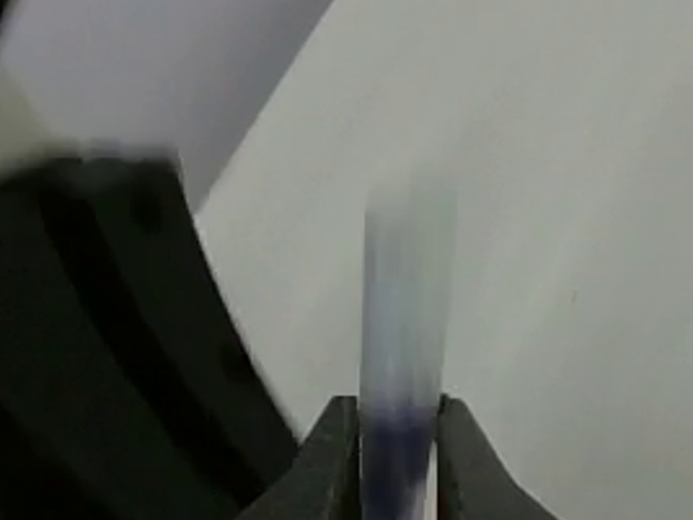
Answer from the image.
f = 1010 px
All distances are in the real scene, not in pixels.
Give an estimate of the distance between point x=143, y=500 and point x=55, y=177.
=> about 2.5 in
Along the viewing direction, how far away is point x=614, y=76?
=> about 17.9 in
Estimate how far from the lens point x=140, y=140 is.
=> about 28.3 in
Tell me the distance from the viewpoint to point x=55, y=177.
=> about 7.6 in
From the camera's point of view, is point x=373, y=117 or point x=456, y=438 farther away?
=> point x=373, y=117
